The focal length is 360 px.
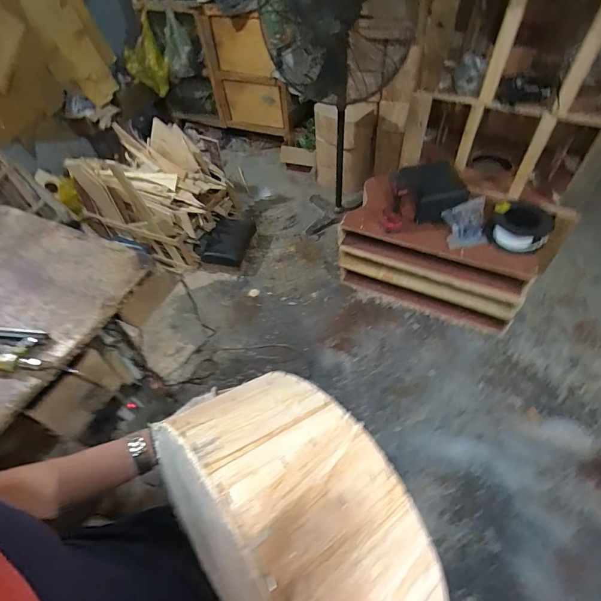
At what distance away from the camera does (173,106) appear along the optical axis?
2336 millimetres

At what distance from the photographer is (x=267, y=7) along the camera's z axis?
166.0cm

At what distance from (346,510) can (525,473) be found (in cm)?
130.3

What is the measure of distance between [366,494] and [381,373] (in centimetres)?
124.9

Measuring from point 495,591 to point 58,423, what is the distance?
130.1 cm

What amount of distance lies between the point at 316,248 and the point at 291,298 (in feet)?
1.112

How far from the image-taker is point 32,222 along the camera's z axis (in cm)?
109.2

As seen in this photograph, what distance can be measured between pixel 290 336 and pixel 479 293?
2.692 ft

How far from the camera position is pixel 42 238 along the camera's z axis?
3.415ft

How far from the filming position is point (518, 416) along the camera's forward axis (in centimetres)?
138.6

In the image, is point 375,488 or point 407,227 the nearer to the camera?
point 375,488

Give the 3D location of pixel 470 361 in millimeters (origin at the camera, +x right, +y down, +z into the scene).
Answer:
(705, 255, 1514)

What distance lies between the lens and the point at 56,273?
966mm

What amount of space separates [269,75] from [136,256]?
150.2 centimetres

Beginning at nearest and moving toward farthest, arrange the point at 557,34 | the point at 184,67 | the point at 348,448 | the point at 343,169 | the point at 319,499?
the point at 319,499
the point at 348,448
the point at 557,34
the point at 343,169
the point at 184,67

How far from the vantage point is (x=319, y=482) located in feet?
0.989

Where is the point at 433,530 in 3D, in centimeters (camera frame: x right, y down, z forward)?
(43.1, 74.4, 117.9)

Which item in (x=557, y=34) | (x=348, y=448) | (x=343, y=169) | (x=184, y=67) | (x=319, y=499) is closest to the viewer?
(x=319, y=499)

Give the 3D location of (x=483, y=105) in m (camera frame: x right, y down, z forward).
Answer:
(0.696, -0.739, 1.383)

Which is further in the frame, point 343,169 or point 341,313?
point 343,169

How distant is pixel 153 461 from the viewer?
486 mm

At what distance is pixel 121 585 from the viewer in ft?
1.332

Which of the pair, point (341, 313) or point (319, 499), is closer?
point (319, 499)
